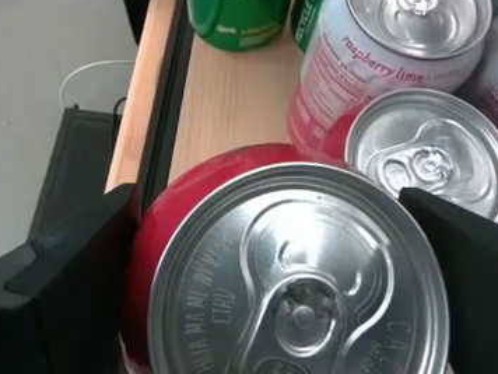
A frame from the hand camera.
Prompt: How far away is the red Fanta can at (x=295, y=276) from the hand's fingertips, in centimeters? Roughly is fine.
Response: 3 centimeters.

